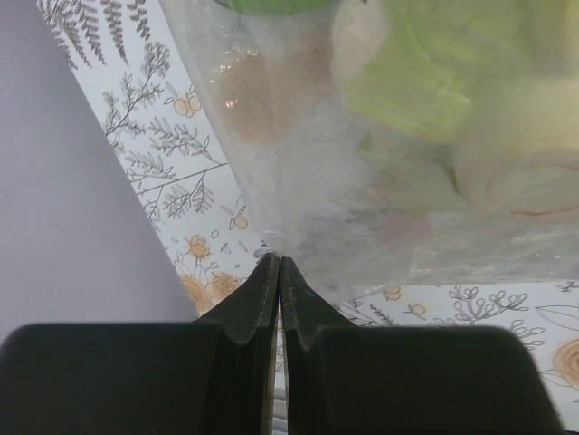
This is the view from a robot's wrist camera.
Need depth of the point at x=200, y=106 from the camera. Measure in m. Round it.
0.20 m
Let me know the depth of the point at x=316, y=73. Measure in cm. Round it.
17 cm
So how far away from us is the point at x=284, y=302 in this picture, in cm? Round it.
9 cm
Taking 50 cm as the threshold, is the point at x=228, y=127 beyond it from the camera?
no
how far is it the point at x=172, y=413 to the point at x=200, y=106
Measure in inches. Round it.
7 in
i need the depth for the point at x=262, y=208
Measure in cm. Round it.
22 cm
